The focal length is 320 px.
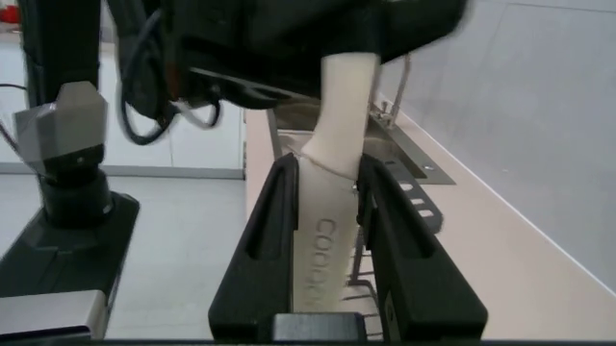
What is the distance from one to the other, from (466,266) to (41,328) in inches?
20.69

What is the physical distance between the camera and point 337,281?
0.424 ft

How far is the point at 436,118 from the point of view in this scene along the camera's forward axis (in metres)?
0.975

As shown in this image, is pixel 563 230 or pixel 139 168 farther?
pixel 139 168

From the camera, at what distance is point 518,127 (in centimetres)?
69.1

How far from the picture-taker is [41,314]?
1.137 ft

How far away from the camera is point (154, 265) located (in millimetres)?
1312

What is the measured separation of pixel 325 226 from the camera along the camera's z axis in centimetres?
11.9

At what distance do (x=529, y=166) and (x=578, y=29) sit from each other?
26.7cm

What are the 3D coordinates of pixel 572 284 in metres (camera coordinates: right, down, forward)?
(0.370, 0.157, 0.430)

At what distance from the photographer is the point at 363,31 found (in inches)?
4.27

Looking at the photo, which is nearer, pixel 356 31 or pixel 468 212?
pixel 356 31

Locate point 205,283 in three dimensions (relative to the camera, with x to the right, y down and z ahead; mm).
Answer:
(-398, 443, 1248)

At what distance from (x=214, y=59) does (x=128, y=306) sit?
4.279ft

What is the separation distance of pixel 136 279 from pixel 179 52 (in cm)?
136.8

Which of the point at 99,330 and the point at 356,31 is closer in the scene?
the point at 356,31

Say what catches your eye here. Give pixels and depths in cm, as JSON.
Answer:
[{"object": "blade", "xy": [331, 221], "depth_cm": 11.8}]

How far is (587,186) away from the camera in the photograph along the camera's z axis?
1.799 feet
